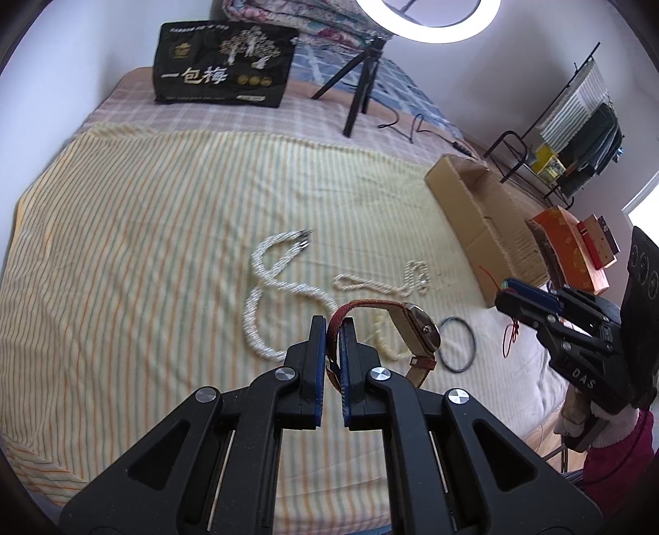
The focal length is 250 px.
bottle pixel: Not in frame.
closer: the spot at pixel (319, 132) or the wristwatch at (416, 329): wristwatch at (416, 329)
